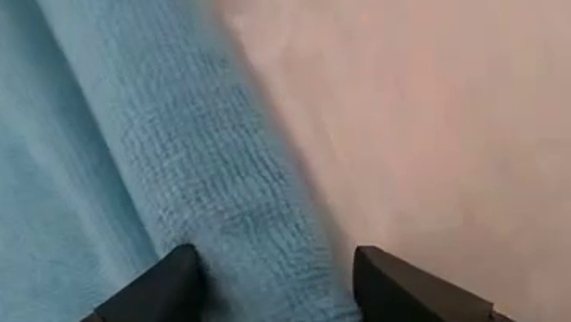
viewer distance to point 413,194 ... 5.0 inches.
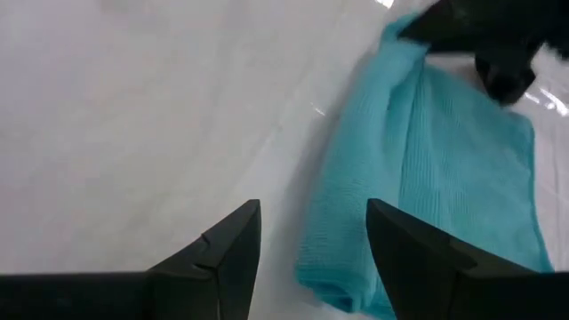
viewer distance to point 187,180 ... 6.0 inches.
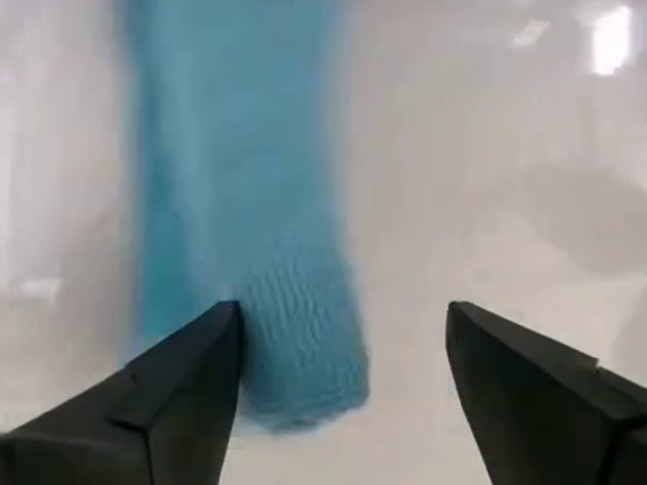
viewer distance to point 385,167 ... 7.7 inches.
